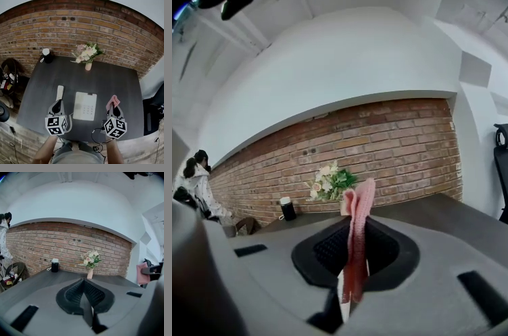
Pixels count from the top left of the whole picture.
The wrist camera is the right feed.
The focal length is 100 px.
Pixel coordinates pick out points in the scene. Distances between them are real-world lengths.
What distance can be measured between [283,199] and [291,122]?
542 millimetres

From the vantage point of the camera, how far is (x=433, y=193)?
0.510m

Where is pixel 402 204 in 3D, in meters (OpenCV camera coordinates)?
(0.386, 0.231, 0.542)

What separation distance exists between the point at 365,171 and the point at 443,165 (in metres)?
0.557

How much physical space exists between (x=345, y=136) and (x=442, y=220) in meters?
0.700

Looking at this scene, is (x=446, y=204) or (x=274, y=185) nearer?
(x=446, y=204)

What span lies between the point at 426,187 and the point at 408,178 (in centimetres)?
14.9

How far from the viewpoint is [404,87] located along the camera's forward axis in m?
0.407

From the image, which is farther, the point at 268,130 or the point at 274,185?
the point at 274,185

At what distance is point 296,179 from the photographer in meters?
0.772

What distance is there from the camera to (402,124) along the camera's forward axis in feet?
1.793

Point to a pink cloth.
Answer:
(360, 196)

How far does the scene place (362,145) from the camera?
0.627 metres

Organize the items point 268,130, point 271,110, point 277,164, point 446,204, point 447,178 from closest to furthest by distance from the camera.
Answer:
point 446,204 < point 447,178 < point 271,110 < point 268,130 < point 277,164

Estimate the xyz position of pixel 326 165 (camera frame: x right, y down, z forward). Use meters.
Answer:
(-0.092, -0.018, 0.698)

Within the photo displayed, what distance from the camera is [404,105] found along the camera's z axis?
0.530m

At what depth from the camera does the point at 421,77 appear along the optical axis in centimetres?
36.4

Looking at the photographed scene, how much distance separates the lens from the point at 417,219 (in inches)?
13.93
